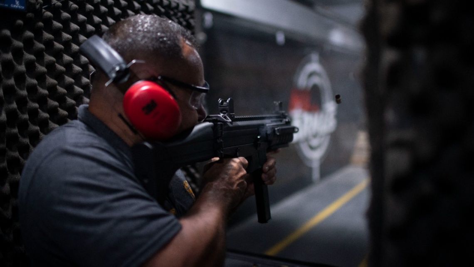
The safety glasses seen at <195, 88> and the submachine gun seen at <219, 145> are nineteen centimetres apart.
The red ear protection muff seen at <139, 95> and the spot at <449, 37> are sixty-three centimetres apart.
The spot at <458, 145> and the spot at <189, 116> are sixty-six centimetres apart.
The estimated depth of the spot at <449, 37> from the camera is seventy-one centimetres.
